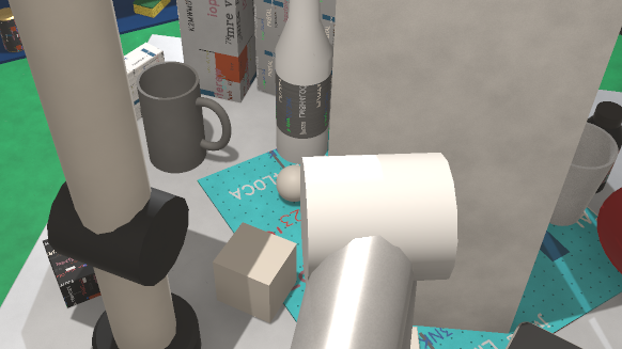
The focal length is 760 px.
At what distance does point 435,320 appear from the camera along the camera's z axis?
0.71 m

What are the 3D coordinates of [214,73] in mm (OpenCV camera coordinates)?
(-118, -124, 930)

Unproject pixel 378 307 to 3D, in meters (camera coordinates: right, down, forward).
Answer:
(0.029, 0.056, 0.319)

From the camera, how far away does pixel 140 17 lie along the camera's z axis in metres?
2.49

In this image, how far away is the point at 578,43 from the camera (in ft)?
1.58

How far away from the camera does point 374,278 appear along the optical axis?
32.4cm

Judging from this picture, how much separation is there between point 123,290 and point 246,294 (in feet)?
0.48

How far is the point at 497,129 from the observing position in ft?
1.77

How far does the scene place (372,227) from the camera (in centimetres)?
33.2

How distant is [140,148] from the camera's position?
1.699 ft

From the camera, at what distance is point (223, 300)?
0.73 meters

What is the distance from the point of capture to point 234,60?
90.6 cm

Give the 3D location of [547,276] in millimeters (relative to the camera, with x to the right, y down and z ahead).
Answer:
(240, 104, 767)
